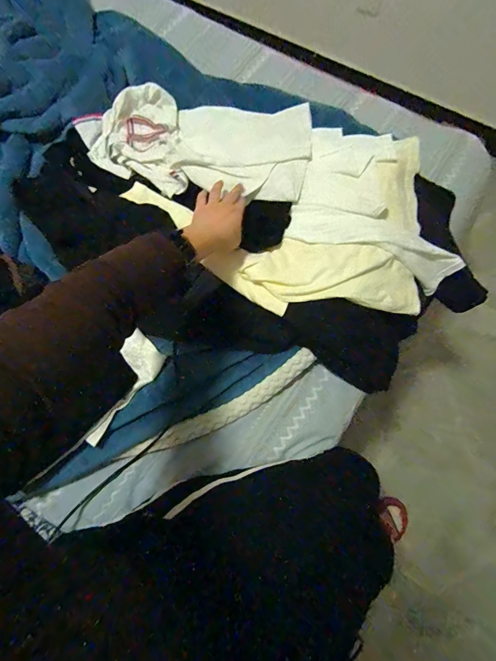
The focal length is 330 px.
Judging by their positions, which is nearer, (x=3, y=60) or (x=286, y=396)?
(x=286, y=396)

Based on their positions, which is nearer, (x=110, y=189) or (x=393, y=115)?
(x=110, y=189)

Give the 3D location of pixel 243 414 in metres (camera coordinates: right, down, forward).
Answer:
(-0.008, 0.146, 0.573)

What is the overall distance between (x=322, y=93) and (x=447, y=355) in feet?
3.02

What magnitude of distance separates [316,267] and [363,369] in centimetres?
20.3

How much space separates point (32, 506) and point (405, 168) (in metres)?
0.88

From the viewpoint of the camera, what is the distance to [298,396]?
0.59 m

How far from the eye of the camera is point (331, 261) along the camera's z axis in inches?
23.01

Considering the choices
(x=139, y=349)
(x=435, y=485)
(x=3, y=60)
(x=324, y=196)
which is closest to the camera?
(x=139, y=349)

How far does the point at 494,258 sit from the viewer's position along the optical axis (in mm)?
1388

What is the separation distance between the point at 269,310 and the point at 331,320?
107 mm

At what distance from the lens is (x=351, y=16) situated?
1.29 meters

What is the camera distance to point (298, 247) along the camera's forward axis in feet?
1.94

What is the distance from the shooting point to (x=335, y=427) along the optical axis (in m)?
0.59

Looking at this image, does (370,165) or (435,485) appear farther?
(435,485)

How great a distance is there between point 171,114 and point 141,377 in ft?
1.85

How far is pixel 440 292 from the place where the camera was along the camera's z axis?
29.65 inches

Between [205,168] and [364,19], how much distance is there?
4.055ft

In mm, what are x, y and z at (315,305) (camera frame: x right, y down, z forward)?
(114, -42, 563)

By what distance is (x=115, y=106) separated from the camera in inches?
27.06

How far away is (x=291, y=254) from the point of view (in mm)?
588

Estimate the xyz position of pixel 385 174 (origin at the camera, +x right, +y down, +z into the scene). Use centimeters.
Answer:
(25.3, -28.7, 61.0)

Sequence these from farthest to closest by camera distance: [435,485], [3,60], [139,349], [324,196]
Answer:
[435,485] → [3,60] → [324,196] → [139,349]
